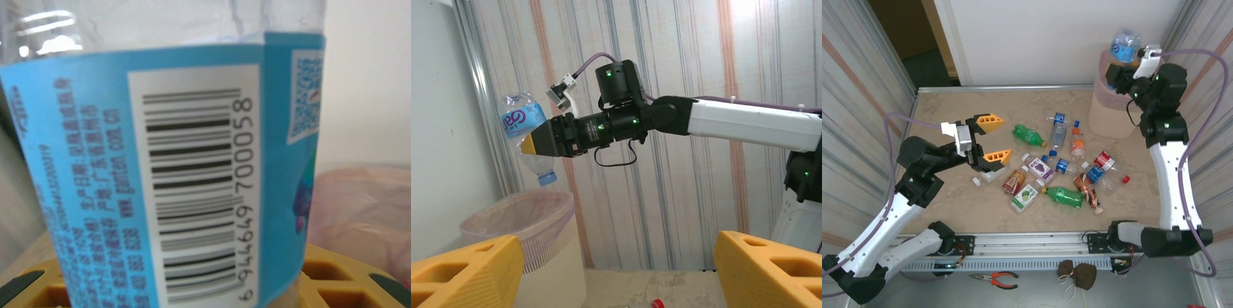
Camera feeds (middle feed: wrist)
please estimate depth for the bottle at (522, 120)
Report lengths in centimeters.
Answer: It's roughly 43.6 centimeters from the lens.
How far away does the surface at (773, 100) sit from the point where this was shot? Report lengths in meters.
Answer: I'd say 0.657 meters.
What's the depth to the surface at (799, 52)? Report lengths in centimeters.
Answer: The camera is 61.8 centimeters from the surface at (799, 52).
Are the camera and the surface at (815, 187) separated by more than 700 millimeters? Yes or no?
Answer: no
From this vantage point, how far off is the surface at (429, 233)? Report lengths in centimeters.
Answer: The depth is 70.2 centimeters.
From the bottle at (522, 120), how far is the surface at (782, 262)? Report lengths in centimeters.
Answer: roughly 43.0 centimeters
